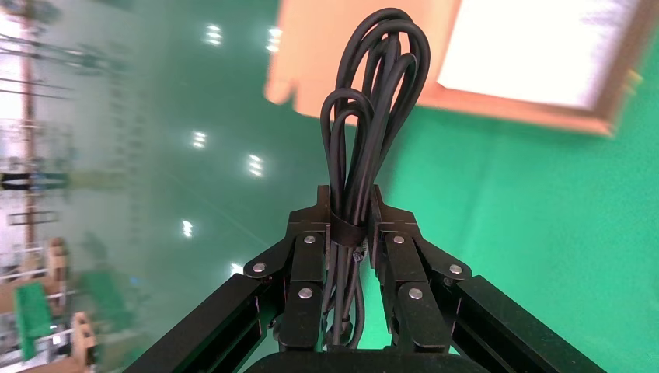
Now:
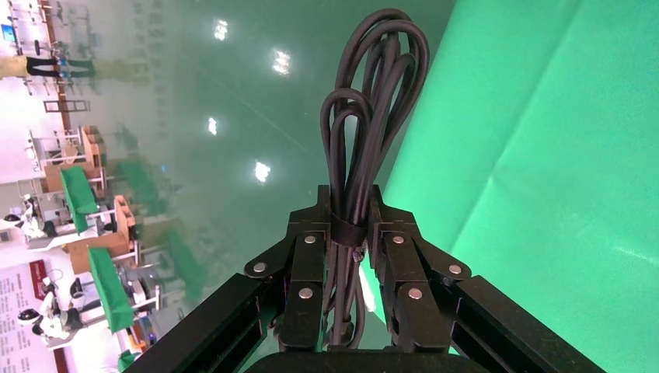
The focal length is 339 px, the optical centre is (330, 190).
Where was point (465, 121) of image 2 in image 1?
hidden
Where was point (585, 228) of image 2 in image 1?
hidden
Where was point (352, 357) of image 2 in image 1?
on the gripper
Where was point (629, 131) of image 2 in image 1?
[547, 259]
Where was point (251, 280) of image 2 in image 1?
on the gripper
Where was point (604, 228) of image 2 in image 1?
hidden
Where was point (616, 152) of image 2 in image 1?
[542, 276]
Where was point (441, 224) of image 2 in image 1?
hidden
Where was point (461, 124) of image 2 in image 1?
hidden
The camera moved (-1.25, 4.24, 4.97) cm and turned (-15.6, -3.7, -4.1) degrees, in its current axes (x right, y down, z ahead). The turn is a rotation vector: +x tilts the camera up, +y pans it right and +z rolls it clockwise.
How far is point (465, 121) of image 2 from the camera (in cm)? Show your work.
Match in image 1: hidden, so can't triangulate
Depth by eye ~ 36.8 cm
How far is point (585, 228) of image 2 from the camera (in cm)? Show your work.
Match in image 1: hidden, so can't triangulate
Depth by eye ~ 30.9 cm
